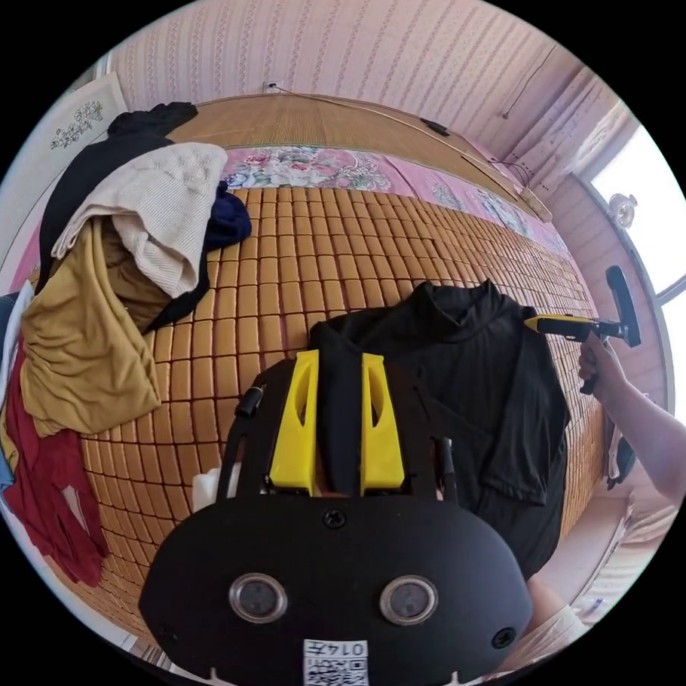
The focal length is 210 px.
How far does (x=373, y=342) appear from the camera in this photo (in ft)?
0.734

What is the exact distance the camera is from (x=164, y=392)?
161 millimetres

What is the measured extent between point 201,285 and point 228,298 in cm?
3.4

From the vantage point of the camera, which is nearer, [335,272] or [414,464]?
[414,464]

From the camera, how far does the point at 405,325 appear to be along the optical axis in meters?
0.235

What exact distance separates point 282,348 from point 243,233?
159mm

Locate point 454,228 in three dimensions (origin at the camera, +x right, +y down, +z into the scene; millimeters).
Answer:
(220, -231, 354)

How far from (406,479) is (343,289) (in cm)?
21.9

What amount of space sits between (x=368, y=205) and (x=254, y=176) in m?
0.215

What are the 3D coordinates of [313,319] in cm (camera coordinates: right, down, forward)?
(-3.2, -2.6, 22.6)

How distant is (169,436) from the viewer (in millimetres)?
149

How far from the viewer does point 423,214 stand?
0.339 m

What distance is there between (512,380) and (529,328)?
12.9cm

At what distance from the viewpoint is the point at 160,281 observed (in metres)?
0.145

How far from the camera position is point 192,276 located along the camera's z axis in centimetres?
16.8

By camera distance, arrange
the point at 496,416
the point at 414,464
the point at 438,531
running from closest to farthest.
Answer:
the point at 438,531, the point at 414,464, the point at 496,416

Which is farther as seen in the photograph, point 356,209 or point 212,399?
point 356,209

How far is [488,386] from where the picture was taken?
250 mm

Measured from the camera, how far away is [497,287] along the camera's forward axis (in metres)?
0.321

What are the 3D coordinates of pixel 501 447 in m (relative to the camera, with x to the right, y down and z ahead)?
(0.224, 0.144, 0.225)

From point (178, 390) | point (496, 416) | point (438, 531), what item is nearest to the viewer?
point (438, 531)

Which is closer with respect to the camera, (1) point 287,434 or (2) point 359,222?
(1) point 287,434

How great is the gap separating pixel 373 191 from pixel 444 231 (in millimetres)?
149
